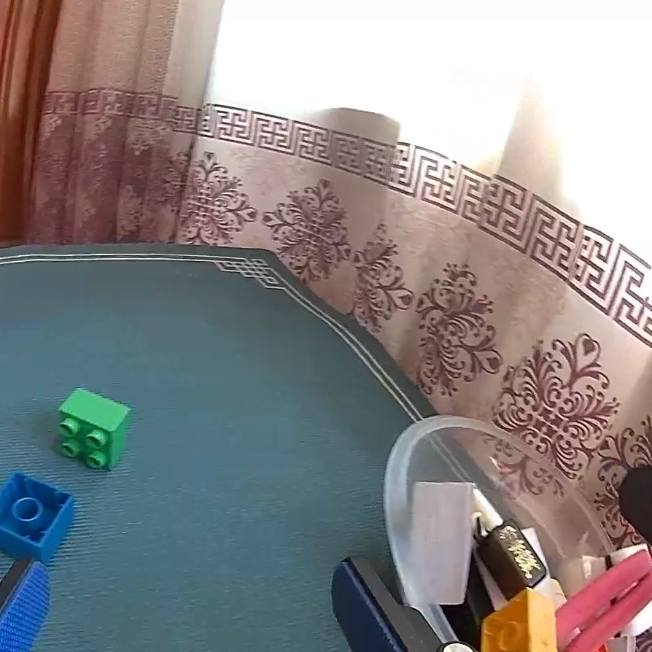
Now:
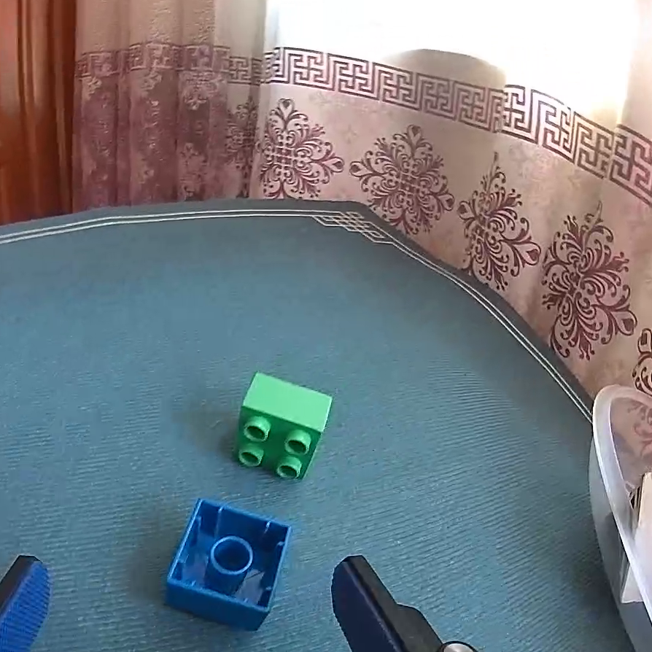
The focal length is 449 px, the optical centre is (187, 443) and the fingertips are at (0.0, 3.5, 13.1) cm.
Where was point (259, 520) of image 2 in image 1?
[52, 488]
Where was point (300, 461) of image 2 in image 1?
[103, 454]
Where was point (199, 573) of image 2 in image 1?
[3, 517]
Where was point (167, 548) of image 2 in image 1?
out of view
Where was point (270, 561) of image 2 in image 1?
[51, 516]
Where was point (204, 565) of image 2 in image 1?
[8, 513]
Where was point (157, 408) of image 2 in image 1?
[19, 412]
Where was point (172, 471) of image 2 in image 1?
[16, 455]
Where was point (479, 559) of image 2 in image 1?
[253, 548]
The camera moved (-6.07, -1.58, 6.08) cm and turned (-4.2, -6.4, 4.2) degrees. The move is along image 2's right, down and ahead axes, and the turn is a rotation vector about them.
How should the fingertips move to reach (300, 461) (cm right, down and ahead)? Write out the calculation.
Same point in image 1: (103, 454)
Lens distortion: small
Without the rotation = (103, 454) rotated by (4.2, 6.4, -4.2) degrees = (154, 425)
Parallax in x = 154 - 300 = -146 px
Pixels from centre = 154 - 187 = -33 px
Depth = (focal length * move right - pixels from centre * move ahead) / parallax = (449 * (-6.07) - (-33) * 6.08) / (-146) = (-2725.43 - (-200.64)) / (-146) = -2524.79 / (-146) = 17.3 cm
Right of the camera = (x - centre x) * depth / focal length = (300 - 187) * 17.3 / 449 = 4.4 cm
Down from the camera = (y - centre y) * depth / focal length = (461 - 443) * 17.3 / 449 = 0.7 cm
From the fingertips = (right, down, depth) - fingertips = (4.4, 0.7, 17.3) - (0.0, 3.5, 13.1) = (4.4, -2.8, 4.2) cm
Between the fingers? no
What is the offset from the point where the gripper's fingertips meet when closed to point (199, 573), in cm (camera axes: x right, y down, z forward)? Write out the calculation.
Same point in image 1: (3, 517)
Lens distortion: too large to triangulate
Depth: about 14.0 cm
Right of the camera = (x - centre x) * depth / focal length = (199 - 187) * 14.0 / 449 = 0.4 cm
Down from the camera = (y - centre y) * depth / focal length = (573 - 443) * 14.0 / 449 = 4.1 cm
From the fingertips = (right, down, depth) - fingertips = (0.4, 4.1, 14.0) - (0.0, 3.5, 13.1) = (0.4, 0.6, 0.9) cm
Between the fingers? maybe
